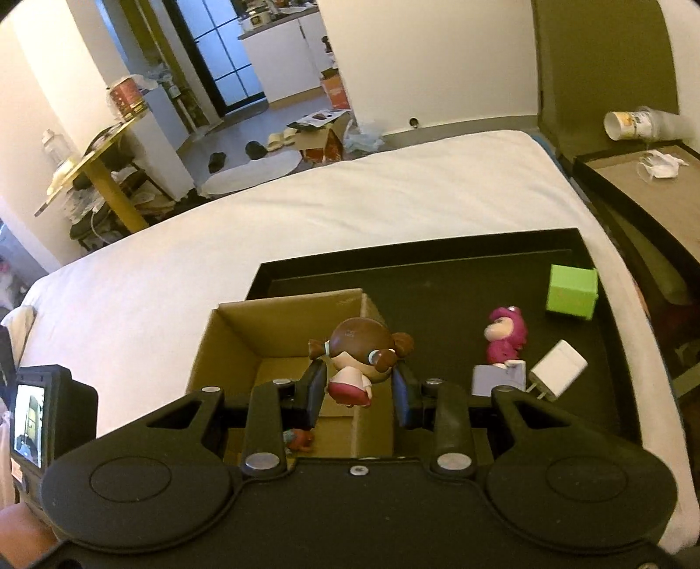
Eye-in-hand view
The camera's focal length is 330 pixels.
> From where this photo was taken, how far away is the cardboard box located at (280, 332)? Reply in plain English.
288 mm.
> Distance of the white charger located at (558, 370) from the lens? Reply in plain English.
Estimated at 227 mm.
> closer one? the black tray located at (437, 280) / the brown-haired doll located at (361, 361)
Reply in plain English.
Closer: the brown-haired doll
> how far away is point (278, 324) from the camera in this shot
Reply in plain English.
It's 280 mm away.
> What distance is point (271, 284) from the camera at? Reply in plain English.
Around 406 mm.
